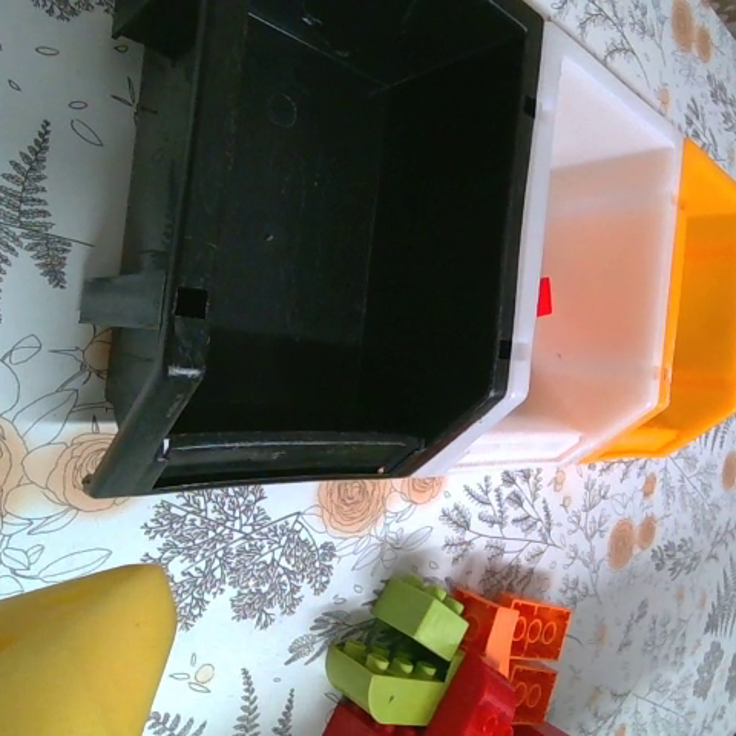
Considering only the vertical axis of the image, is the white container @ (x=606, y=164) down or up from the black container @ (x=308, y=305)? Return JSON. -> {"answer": "up"}
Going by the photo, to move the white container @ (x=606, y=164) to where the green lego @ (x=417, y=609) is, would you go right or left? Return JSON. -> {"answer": "left"}
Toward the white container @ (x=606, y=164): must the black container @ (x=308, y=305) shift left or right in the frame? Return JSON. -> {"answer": "right"}
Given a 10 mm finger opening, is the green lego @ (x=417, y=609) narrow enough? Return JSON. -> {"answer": false}
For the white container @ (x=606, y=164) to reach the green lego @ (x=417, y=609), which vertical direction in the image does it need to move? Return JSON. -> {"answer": "down"}
